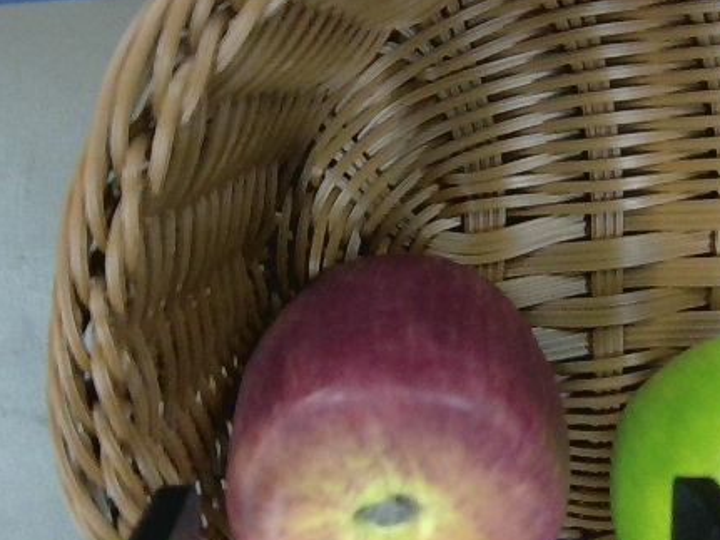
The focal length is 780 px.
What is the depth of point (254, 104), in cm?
16.8
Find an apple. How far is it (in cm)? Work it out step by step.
Location: (400, 452)
Edges: (231, 436), (565, 436)
Apparent size = 565 - 231 = 334 px
Real size: about 7.2 cm
Distance from the camera = focal length * real size / apparent size = 780 * 7.2 / 334 = 16.8 cm
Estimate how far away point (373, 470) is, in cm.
15.4
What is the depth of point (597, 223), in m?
0.21
